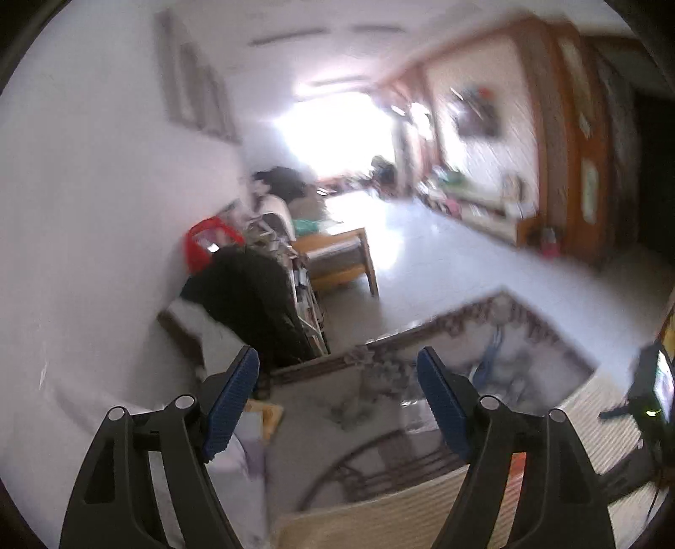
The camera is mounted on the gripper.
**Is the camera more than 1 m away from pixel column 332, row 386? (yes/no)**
no

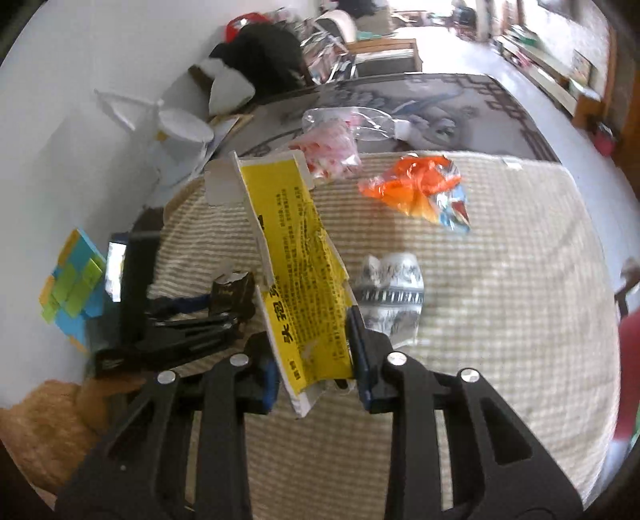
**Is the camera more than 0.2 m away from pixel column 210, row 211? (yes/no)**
yes

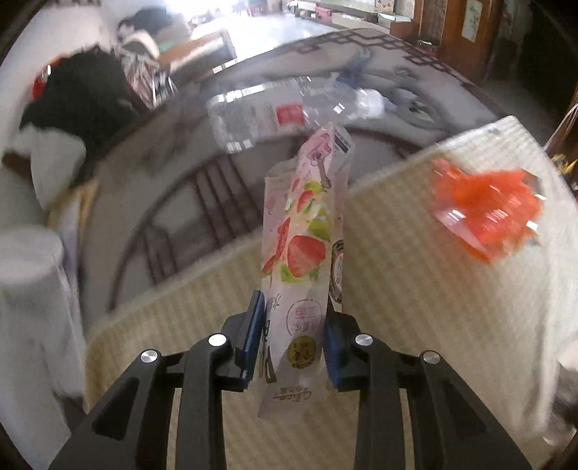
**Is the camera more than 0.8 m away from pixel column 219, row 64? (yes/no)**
yes

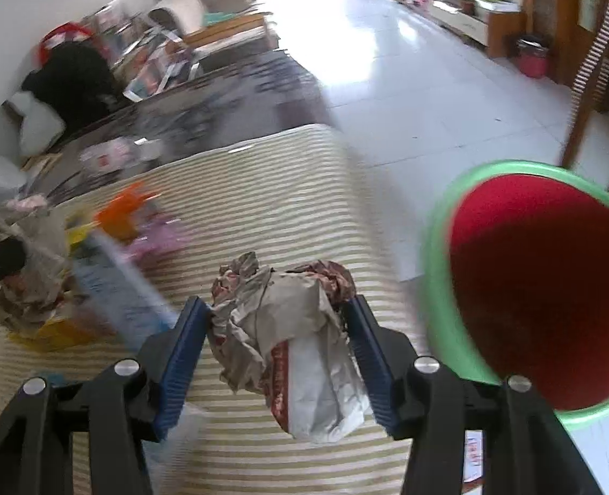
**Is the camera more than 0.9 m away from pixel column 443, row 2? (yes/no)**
yes

